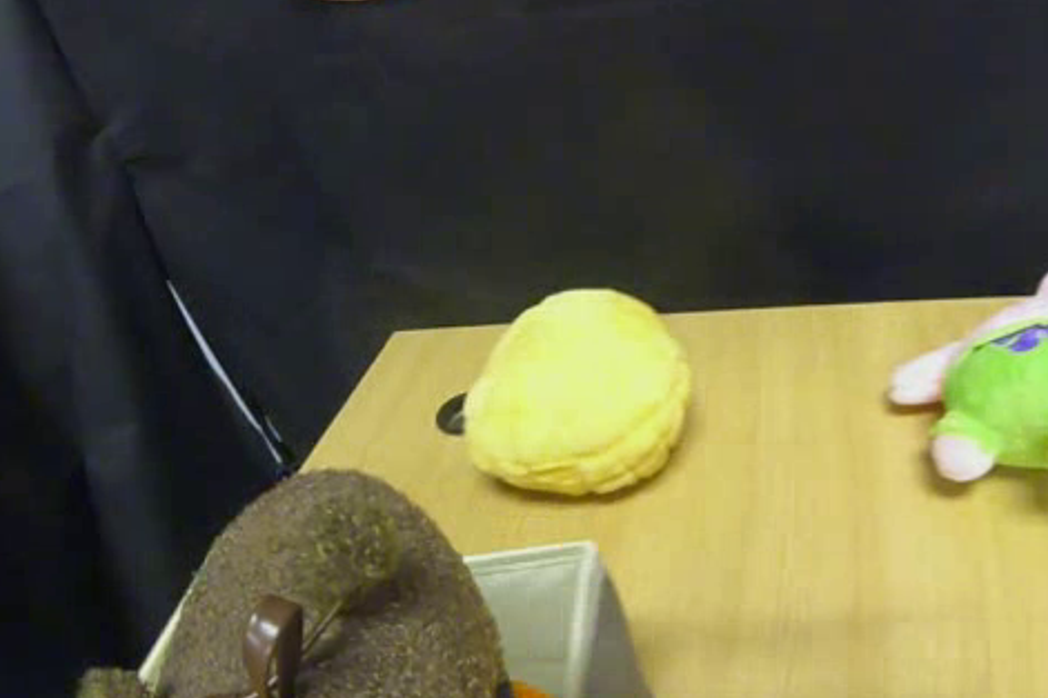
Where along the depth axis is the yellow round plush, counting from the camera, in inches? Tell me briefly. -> In this image, the depth of the yellow round plush is roughly 17.8 in.
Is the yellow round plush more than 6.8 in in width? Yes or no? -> no
